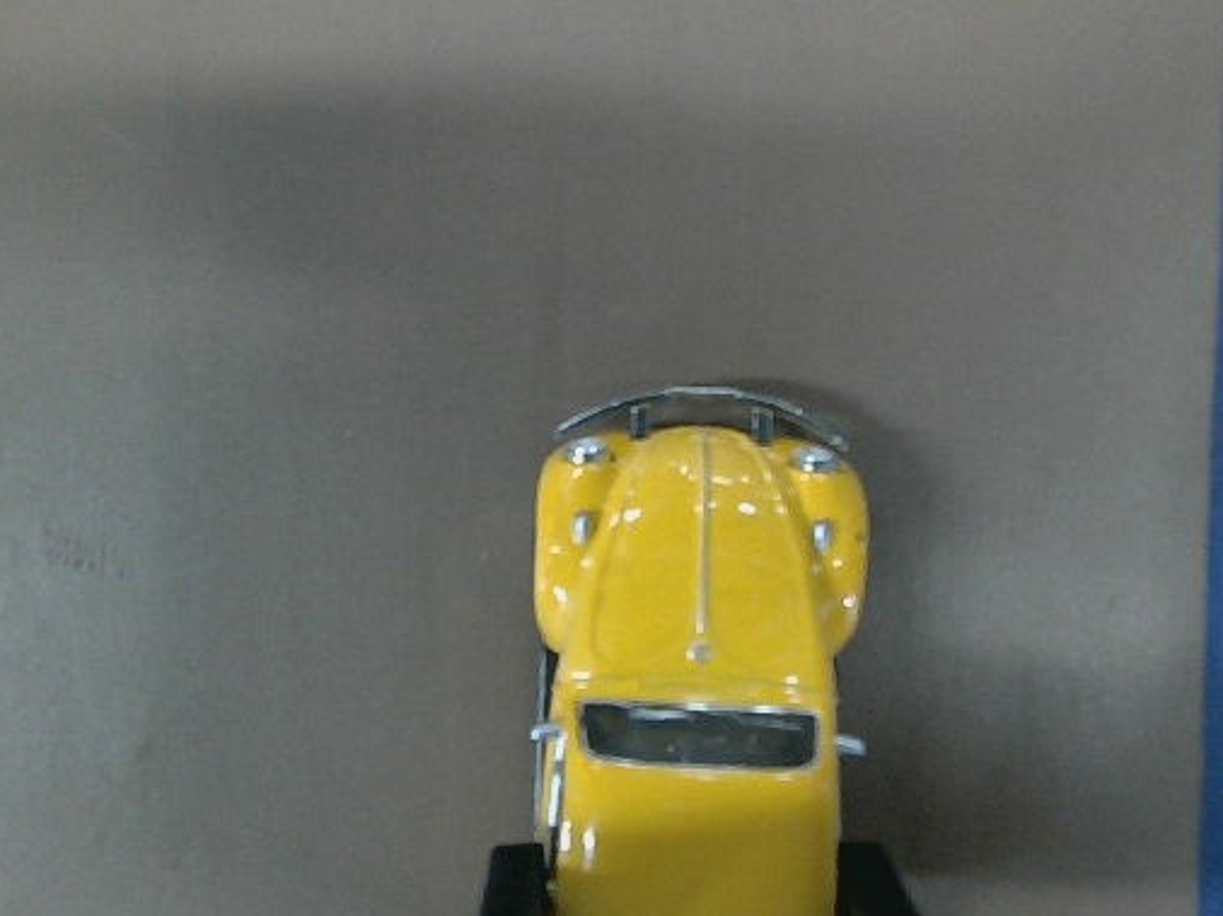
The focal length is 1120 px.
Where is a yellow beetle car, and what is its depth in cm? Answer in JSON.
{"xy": [699, 508], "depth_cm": 15.2}
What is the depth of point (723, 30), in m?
0.18
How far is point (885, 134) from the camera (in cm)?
17.9
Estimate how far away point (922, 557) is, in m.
0.18
